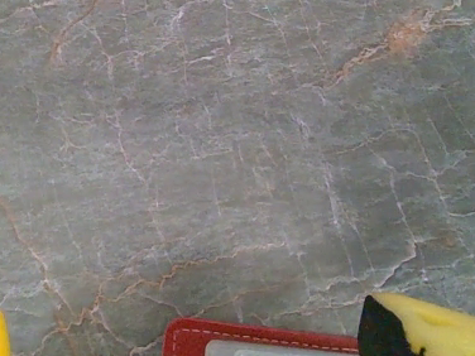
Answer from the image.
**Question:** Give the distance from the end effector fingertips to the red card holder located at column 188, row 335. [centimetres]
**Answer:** 5.9

